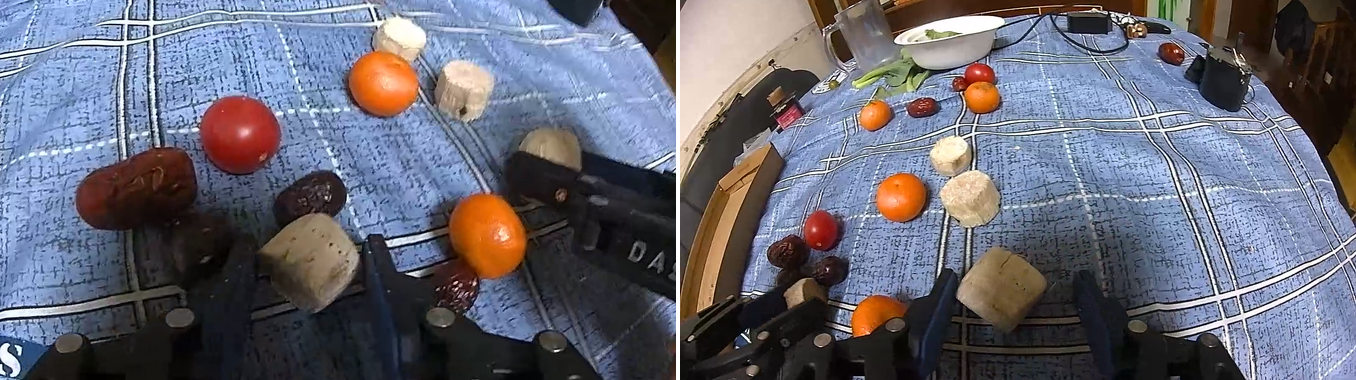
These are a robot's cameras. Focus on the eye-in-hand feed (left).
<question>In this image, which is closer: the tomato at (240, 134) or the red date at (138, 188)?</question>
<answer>red date</answer>
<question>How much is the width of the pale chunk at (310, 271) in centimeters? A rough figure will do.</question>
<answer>3</answer>
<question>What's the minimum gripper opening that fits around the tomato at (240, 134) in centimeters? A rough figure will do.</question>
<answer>3</answer>
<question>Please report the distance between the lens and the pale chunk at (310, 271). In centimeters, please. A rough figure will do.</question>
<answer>10</answer>
